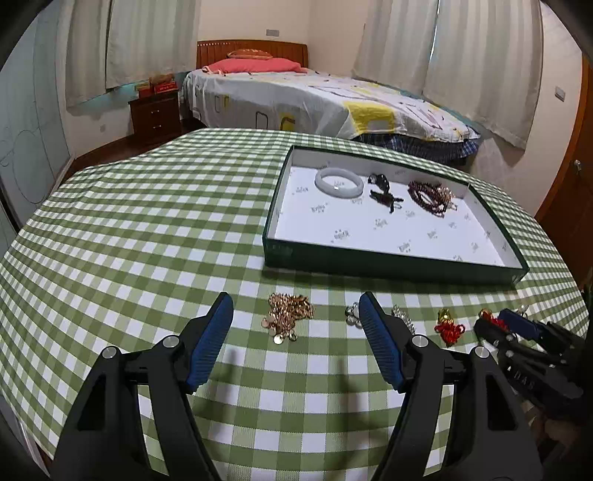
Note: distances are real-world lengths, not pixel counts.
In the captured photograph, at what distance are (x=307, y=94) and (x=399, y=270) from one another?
60.8 cm

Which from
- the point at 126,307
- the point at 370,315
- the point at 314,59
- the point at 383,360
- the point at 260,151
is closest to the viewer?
the point at 383,360

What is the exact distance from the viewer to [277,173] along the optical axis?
1.065 feet

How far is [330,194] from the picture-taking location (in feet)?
0.955

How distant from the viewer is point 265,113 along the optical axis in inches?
30.45

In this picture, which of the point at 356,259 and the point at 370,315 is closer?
the point at 370,315

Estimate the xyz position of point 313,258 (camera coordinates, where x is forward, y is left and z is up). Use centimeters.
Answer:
(18.5, -1.3, -1.6)

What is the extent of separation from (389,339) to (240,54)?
239.5 cm

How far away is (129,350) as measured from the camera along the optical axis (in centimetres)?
12.2

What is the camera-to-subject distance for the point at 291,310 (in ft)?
0.552

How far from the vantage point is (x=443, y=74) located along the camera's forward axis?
1.116 metres

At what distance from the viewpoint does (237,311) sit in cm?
16.4

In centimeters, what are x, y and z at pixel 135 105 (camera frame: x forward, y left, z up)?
(130.9, 136.6, 112.8)

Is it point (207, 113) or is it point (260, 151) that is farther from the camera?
point (207, 113)

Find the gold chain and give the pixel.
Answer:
(287, 315)

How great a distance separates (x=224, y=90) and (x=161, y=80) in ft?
3.504

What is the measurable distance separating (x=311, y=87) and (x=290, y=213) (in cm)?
63.6

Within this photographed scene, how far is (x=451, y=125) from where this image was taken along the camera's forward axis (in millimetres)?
1024
